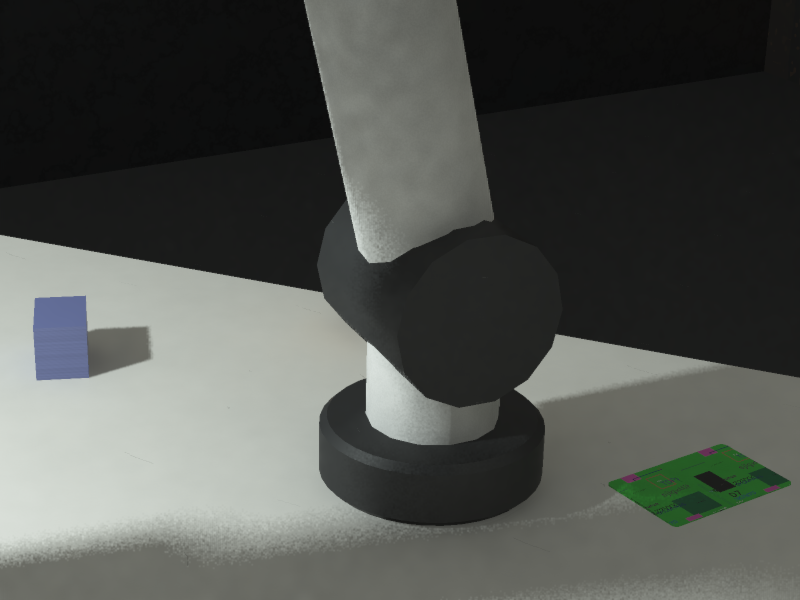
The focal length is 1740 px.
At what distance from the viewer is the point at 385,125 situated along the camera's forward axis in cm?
81.4

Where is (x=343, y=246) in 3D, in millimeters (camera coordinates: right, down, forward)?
(-29, -27, 890)

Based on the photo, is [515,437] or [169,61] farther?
[169,61]

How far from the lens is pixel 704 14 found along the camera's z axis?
4.408 m

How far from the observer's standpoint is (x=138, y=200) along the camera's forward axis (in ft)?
11.661

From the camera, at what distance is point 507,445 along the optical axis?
2.926 feet

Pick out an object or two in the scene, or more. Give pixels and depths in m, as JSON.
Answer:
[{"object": "card", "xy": [699, 484], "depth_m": 0.929}]

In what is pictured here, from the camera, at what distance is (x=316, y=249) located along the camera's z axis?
3.326 metres

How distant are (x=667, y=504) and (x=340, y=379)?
0.743 ft

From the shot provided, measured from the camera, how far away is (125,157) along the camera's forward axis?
3.723m

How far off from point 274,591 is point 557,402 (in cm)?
25.8

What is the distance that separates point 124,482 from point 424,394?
177mm

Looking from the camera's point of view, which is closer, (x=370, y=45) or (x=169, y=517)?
(x=370, y=45)

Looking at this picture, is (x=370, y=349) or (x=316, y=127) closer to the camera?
(x=370, y=349)

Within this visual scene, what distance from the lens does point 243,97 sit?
3817mm

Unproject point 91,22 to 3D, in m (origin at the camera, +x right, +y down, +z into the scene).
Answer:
(-0.634, -0.570, 3.575)

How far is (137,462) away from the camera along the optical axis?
3.079 feet

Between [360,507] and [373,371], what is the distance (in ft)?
0.229
